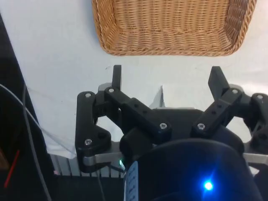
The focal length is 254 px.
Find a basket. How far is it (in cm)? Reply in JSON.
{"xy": [171, 27], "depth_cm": 55.7}
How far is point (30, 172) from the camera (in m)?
1.416
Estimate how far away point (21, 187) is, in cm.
137.5
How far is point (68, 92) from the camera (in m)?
0.725
